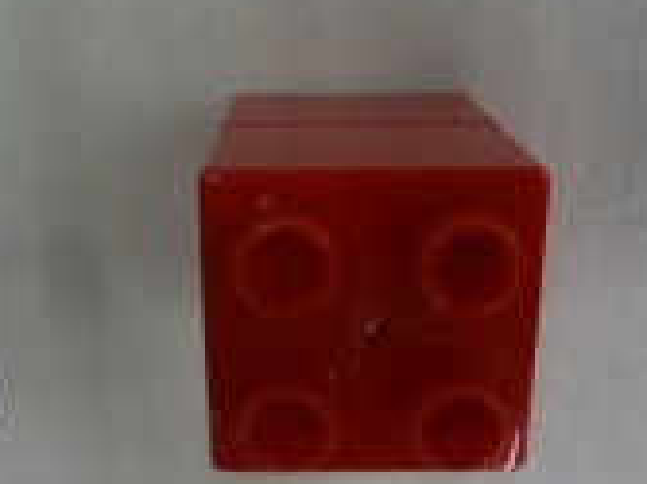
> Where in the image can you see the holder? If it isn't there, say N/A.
N/A
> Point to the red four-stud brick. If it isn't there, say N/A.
(373, 307)
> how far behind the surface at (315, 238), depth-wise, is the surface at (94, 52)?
Approximately 0.035 m.
